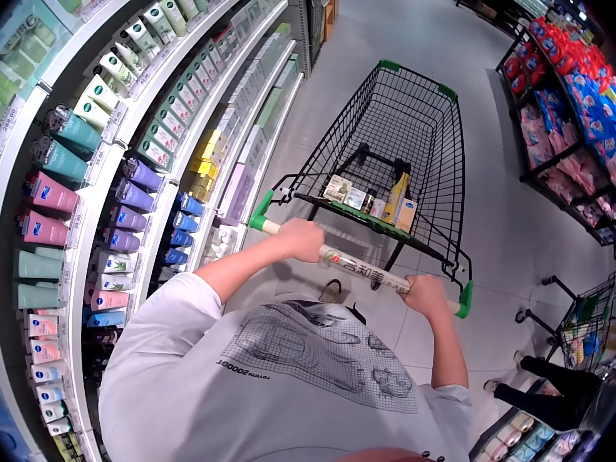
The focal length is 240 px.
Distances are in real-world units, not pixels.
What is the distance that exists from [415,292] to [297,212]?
3.530 feet

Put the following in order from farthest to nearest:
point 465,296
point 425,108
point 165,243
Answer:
point 425,108, point 165,243, point 465,296

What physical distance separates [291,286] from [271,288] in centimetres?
12.1

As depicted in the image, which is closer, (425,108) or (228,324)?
(228,324)

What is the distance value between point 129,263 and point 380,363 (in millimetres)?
729

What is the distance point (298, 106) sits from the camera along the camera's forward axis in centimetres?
162.2

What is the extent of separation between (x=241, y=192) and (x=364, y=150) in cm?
67.0

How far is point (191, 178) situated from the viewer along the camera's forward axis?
0.941m

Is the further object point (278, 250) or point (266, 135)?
point (266, 135)

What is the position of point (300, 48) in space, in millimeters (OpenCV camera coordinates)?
(-41, -1298, 1312)

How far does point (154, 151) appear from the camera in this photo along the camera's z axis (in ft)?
1.826

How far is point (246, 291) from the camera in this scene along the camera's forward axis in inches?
55.32

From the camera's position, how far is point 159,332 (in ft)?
0.634

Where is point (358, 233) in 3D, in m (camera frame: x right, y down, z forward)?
(0.302, 0.017, 1.394)

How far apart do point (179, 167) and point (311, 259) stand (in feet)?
1.858

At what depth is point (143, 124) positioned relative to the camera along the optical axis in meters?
0.472

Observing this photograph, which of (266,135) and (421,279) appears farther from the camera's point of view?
(266,135)

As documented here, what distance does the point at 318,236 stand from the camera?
437 millimetres

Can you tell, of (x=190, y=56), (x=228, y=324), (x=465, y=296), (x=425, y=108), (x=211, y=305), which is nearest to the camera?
(x=228, y=324)

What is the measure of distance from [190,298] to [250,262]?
117mm

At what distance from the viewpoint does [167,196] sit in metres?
0.664

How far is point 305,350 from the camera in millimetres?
233

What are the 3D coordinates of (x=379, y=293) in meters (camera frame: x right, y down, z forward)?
(0.439, 0.381, 1.364)
